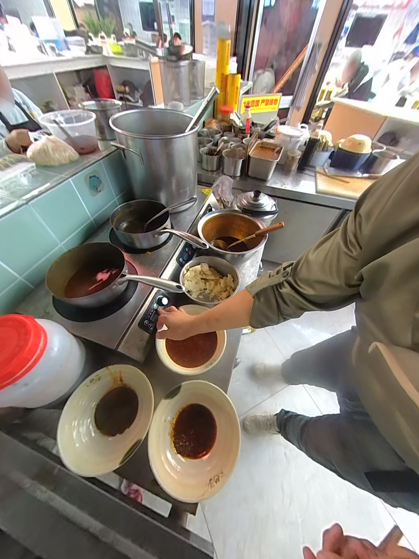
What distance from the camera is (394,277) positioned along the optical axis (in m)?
0.19

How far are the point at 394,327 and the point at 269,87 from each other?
2331mm

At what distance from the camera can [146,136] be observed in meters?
0.55

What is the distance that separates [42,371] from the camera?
370 millimetres

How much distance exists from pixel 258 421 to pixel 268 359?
0.34 m

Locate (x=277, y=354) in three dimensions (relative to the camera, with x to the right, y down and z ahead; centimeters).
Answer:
(44.5, 49.2, 120.9)

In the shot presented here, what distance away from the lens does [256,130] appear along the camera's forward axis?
1.25m

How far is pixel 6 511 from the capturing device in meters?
0.34

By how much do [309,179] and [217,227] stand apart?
782mm

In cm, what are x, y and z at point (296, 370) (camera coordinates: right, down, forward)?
(39.6, 41.2, 83.5)

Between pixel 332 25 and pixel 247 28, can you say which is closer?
pixel 247 28

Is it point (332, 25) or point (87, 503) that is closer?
point (87, 503)

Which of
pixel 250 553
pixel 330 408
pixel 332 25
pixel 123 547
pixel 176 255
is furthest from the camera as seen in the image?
pixel 332 25

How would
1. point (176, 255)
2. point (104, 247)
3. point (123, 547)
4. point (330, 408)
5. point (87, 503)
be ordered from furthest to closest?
point (330, 408)
point (176, 255)
point (104, 247)
point (87, 503)
point (123, 547)

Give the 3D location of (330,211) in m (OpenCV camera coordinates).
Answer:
(0.752, -0.424, 1.143)

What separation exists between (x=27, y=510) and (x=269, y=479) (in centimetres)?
100.9

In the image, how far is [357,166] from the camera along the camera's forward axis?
3.726 ft

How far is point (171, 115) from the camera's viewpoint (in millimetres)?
698

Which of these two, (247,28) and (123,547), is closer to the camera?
(123,547)

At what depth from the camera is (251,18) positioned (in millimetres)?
1139

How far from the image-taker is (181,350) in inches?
21.61

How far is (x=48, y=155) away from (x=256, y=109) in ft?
4.89

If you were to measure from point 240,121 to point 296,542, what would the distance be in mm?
2237
